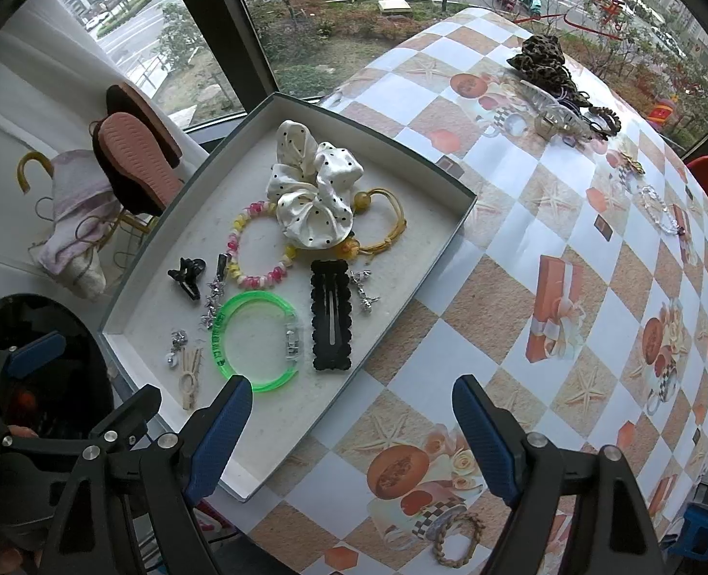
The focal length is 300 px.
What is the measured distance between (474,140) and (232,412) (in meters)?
0.294

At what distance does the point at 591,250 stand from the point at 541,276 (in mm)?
75

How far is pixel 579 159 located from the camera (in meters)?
0.241

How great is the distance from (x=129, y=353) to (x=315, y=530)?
0.240 meters

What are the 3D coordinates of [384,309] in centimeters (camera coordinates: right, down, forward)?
(2.3, 1.6, 22.2)

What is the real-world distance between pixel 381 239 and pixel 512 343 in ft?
0.442

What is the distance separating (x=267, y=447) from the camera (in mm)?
207

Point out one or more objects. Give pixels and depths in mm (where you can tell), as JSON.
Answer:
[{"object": "black snap clip", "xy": [331, 314], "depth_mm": 219}, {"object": "leopard scrunchie", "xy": [543, 61]}, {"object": "shallow white tray", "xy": [281, 449]}, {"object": "checked tablecloth", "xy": [576, 241], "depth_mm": 223}, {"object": "green bangle", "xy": [258, 343]}, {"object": "polka-dot scrunchie", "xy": [310, 194], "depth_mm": 209}]

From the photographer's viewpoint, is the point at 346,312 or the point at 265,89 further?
the point at 265,89

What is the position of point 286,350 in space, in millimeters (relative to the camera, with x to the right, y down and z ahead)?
(-49, 45, 207)

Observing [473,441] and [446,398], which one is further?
[446,398]

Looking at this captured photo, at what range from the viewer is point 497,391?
8.04 inches

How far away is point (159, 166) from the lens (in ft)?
1.320

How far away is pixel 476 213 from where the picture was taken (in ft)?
0.772

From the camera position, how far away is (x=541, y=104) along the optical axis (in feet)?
0.809

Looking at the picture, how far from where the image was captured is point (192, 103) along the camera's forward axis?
4.661ft

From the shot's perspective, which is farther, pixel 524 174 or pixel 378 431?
pixel 524 174

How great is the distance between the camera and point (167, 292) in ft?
0.785
